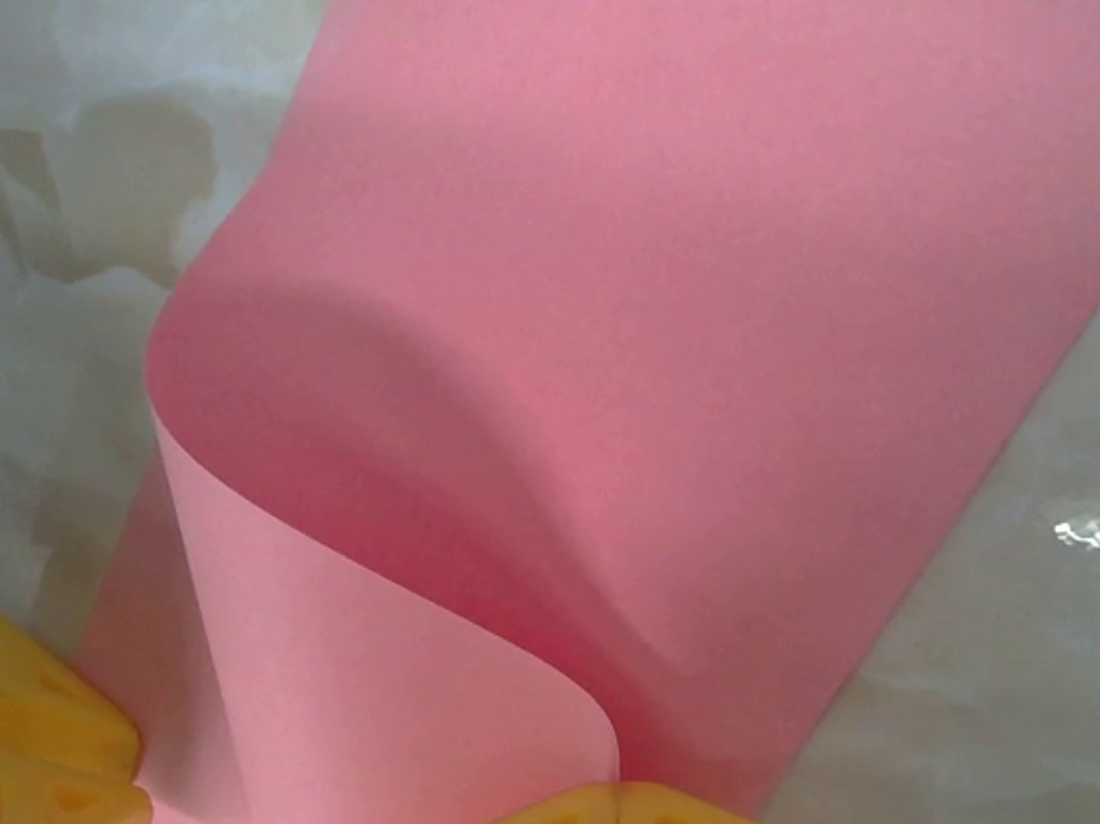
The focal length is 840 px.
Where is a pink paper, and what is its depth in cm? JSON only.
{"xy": [613, 331], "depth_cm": 9.7}
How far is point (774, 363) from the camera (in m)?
0.092
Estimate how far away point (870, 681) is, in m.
0.093
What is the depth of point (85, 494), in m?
0.122
